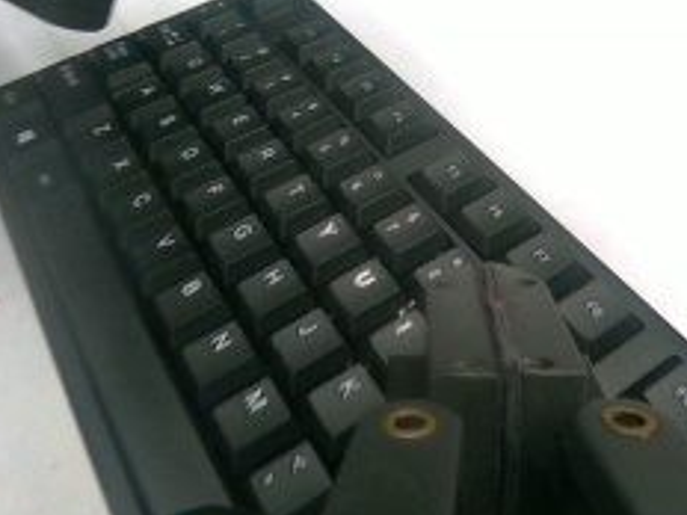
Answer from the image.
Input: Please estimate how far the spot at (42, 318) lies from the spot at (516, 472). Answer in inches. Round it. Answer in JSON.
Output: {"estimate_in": 6}
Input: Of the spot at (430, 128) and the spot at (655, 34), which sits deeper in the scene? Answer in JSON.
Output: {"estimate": "spot at (655, 34)"}
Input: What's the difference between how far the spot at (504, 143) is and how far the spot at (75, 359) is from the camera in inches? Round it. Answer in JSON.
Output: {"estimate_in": 2}
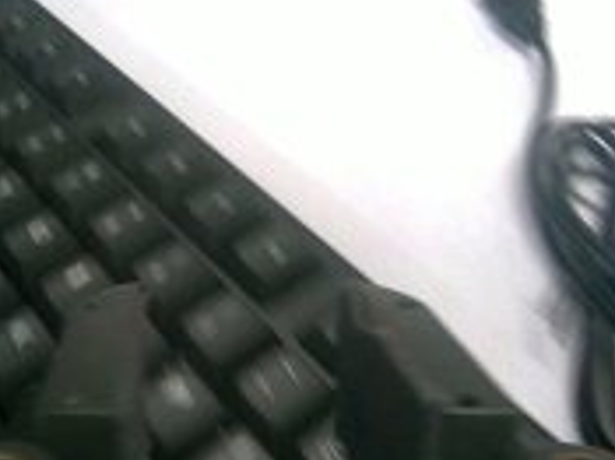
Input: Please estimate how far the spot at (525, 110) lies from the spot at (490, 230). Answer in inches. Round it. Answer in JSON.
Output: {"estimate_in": 2}
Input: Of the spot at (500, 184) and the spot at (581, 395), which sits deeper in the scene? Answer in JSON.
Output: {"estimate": "spot at (500, 184)"}
